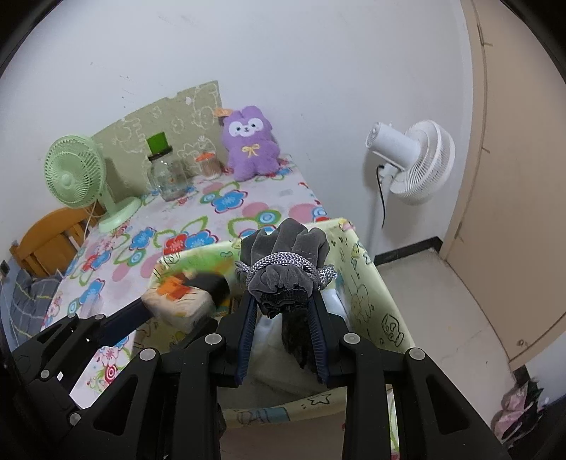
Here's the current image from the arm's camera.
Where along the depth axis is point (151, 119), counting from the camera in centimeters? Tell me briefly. About 49.2 centimetres.
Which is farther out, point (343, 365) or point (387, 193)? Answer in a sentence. Point (387, 193) is more distant.
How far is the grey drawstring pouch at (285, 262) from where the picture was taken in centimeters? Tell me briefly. 11.1 centimetres from the camera.
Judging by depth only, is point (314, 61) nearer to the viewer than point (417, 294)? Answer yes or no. yes
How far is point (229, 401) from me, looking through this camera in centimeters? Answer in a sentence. It's 16.4 centimetres away.
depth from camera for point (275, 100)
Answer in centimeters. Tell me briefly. About 54.3 centimetres from the camera.
